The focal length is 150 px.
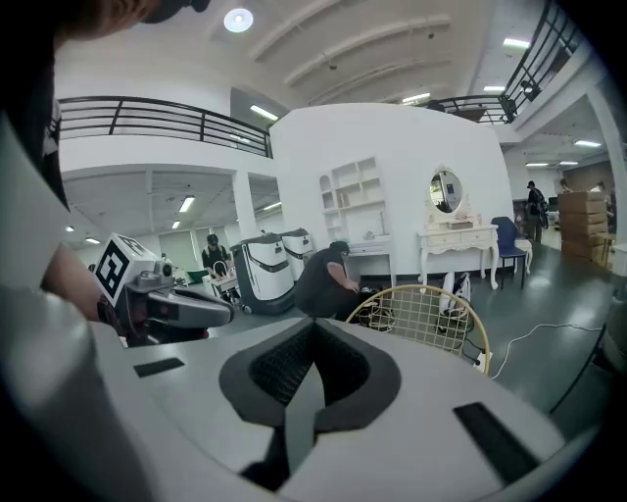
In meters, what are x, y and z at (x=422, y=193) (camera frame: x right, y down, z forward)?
(1.469, -0.726, 1.692)

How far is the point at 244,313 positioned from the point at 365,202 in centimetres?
244.6

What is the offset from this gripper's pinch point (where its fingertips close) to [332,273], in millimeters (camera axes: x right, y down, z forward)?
(146, 152, 1036)

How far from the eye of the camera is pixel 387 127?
67.22 inches

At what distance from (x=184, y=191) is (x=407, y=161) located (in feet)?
14.911

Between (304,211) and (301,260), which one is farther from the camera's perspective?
(304,211)

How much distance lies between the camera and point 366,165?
197.1cm

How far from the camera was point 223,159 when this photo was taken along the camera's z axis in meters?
2.116

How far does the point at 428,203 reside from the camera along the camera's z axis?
167.1 centimetres

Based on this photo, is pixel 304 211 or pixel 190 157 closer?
pixel 190 157

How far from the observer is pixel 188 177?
2283 mm

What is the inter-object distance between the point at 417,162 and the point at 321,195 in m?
1.502

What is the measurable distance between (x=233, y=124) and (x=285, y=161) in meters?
1.505

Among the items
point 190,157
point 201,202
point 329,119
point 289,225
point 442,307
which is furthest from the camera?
point 201,202

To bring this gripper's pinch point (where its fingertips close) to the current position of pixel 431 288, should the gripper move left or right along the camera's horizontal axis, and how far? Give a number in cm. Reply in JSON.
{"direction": "right", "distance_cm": 45.0}

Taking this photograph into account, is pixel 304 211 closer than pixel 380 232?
No

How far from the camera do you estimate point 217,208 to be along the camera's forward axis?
480.8cm

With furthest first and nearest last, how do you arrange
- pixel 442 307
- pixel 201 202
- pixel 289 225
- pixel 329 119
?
pixel 201 202 > pixel 289 225 > pixel 329 119 > pixel 442 307

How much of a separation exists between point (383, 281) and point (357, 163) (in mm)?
1847

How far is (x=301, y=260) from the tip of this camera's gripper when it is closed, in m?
2.167

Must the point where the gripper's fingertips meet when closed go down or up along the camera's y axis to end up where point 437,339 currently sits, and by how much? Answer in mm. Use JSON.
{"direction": "down", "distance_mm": 704}

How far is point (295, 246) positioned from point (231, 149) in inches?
85.13

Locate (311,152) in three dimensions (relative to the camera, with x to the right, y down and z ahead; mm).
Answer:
(-71, -1765, 2490)

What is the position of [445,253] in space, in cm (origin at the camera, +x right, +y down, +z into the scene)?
(182.4, 9.1, 167.6)

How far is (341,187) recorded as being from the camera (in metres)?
2.129

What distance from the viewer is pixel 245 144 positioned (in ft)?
8.866

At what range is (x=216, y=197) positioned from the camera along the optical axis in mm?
3814
